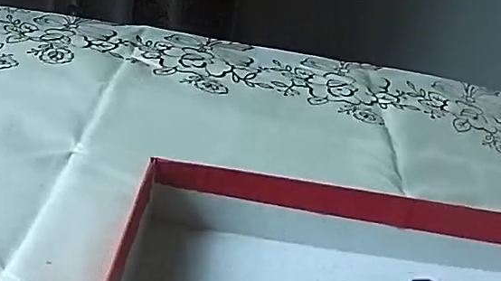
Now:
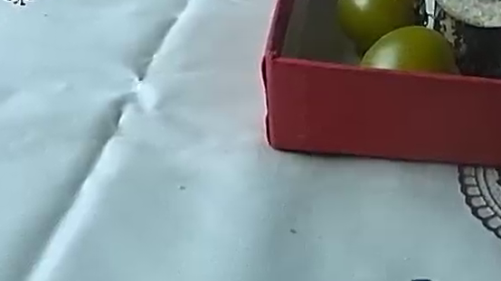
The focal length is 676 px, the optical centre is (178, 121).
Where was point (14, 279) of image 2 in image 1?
out of view
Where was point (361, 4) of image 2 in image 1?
out of view
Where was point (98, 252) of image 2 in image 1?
out of view
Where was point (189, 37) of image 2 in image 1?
out of view
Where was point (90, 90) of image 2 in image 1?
out of view
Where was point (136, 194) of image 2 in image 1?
out of view
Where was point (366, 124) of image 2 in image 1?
out of view
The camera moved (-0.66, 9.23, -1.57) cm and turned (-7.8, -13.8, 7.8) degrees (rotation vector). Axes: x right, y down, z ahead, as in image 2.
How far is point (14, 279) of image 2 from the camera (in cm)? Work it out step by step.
Match in image 1: out of view, so can't triangulate
Depth by eye ≈ 17.9 cm
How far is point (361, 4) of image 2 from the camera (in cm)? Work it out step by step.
Match in image 1: out of view, so can't triangulate
Depth by eye ≈ 23.8 cm
